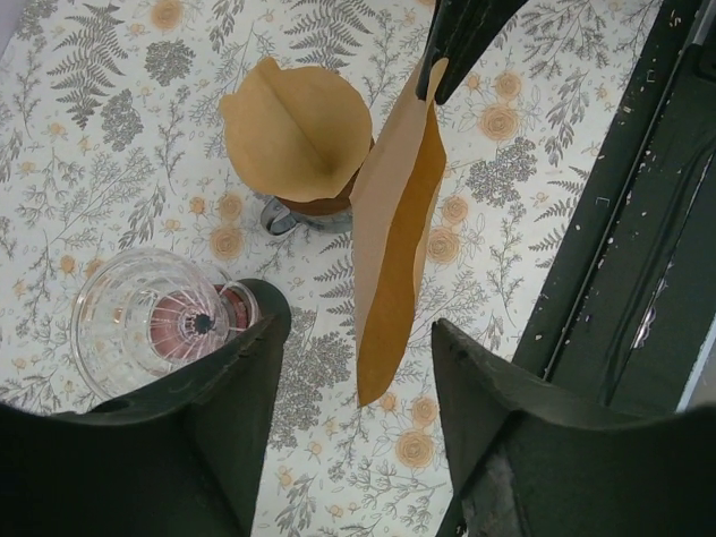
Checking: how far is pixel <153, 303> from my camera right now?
0.328 m.
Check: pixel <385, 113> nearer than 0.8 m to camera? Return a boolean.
True
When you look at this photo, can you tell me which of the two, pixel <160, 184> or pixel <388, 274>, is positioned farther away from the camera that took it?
Pixel <160, 184>.
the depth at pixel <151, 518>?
0.064 m.
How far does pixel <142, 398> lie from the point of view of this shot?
0.081 m.
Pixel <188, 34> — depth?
0.523 m.
